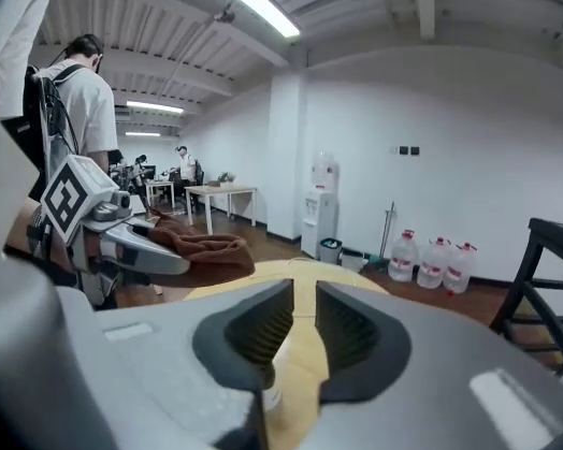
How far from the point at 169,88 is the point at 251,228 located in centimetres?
366.6

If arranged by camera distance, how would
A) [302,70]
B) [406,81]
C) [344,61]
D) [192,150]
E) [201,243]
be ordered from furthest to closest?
1. [192,150]
2. [302,70]
3. [344,61]
4. [406,81]
5. [201,243]

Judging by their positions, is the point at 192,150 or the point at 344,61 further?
the point at 192,150

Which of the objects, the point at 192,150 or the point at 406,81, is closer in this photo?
the point at 406,81

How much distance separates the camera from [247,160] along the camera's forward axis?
110.54 inches

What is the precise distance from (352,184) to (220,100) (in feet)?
11.499

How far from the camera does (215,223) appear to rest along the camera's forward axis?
310.8cm

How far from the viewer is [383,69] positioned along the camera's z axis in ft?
3.554

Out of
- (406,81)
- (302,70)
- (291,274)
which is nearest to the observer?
(291,274)

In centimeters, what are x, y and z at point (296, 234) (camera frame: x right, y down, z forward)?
(19.7, 13.6, 225.2)

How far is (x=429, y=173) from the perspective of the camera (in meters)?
1.151

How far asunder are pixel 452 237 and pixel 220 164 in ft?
13.357

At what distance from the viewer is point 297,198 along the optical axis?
6.877 ft

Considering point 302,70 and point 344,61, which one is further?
point 302,70

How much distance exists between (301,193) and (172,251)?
204.0 centimetres

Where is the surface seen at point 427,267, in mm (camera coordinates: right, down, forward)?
(1367, 460, 1206)

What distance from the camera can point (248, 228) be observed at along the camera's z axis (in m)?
2.914

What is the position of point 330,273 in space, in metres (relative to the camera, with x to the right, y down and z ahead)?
(0.157, 0.162, 0.518)

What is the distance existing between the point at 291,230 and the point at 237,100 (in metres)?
2.741

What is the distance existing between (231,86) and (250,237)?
9.713 ft

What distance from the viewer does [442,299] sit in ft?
3.446

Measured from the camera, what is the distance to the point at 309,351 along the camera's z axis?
0.272 metres

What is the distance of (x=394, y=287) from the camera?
1341mm
